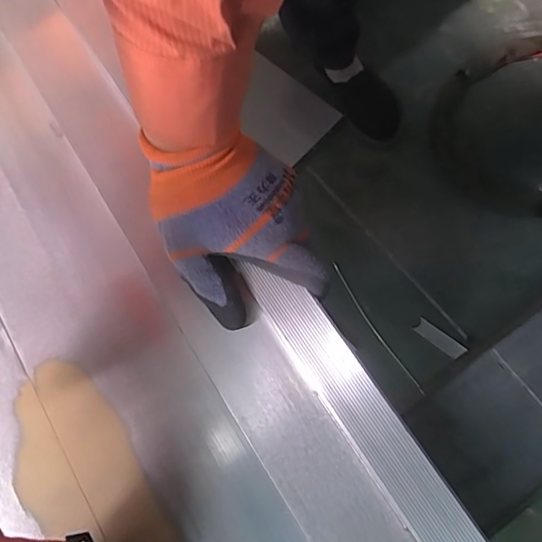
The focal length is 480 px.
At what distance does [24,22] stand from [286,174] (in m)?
0.28

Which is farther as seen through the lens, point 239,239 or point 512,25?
point 512,25

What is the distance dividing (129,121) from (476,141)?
30.62 inches

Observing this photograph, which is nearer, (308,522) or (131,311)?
(308,522)

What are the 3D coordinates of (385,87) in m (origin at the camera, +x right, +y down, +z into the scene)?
(0.239, -0.380, 0.997)

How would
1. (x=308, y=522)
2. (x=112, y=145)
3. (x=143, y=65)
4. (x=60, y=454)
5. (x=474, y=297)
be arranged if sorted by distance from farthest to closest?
(x=474, y=297), (x=112, y=145), (x=60, y=454), (x=308, y=522), (x=143, y=65)

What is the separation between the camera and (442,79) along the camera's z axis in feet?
3.25

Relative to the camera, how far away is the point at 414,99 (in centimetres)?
98.6

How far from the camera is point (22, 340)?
1.153 ft

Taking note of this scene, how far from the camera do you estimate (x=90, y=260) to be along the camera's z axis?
0.36 meters

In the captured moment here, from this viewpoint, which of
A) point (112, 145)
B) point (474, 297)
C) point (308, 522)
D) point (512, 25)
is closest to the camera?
point (308, 522)

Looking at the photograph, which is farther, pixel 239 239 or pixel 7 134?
pixel 7 134

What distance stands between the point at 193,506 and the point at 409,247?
0.71 meters

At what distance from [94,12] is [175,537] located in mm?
415

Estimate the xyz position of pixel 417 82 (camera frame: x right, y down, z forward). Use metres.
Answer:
(0.308, -0.397, 1.011)

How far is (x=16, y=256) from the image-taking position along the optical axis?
0.37m

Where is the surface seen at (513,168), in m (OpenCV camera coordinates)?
(0.479, -0.202, 0.949)

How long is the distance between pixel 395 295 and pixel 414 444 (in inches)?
24.55

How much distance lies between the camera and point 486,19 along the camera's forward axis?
3.491 ft

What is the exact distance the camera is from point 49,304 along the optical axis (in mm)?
358

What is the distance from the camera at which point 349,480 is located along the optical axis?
11.81 inches

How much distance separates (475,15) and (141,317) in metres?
1.09

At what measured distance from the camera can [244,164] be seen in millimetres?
310
